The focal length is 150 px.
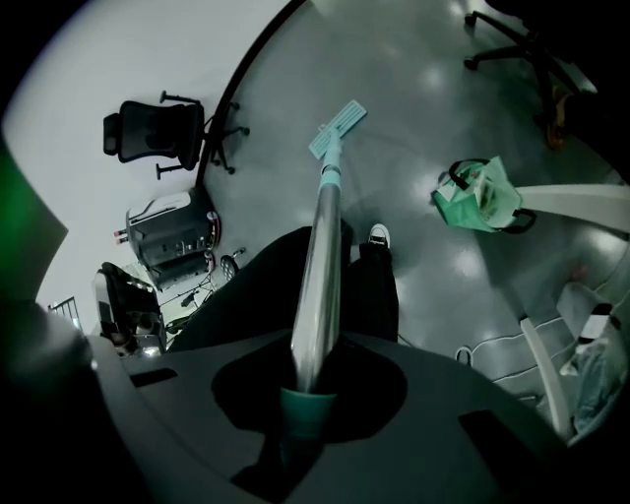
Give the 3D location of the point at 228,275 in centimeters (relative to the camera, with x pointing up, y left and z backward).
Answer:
(-24.8, 97.5, -151.4)

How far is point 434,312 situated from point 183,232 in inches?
96.58

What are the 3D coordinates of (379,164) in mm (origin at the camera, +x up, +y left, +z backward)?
(449, -322, -660)

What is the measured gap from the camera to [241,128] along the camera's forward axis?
982mm

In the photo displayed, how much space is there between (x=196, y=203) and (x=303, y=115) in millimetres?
1709

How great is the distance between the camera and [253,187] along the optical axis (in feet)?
3.912

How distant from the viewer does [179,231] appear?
1.376m

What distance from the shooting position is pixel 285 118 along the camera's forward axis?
82.4 cm

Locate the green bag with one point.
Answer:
(477, 197)

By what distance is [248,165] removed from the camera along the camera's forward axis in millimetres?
1148

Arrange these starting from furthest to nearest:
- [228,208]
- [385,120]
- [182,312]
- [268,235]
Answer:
1. [182,312]
2. [228,208]
3. [268,235]
4. [385,120]

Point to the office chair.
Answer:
(157, 133)

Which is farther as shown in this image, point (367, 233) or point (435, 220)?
point (367, 233)

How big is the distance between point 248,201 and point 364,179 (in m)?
1.060

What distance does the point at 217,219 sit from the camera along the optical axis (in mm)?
1671

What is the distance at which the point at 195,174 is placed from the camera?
155.2 cm

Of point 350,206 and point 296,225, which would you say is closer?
point 350,206

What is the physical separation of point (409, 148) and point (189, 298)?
11.237ft

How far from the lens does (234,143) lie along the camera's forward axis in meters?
1.159
